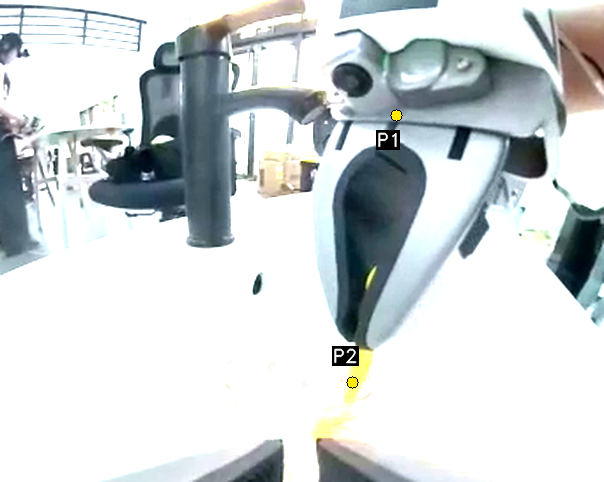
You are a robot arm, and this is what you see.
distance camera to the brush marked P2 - 0.132 m.
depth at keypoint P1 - 0.121 m.
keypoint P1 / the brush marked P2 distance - 0.139 m.
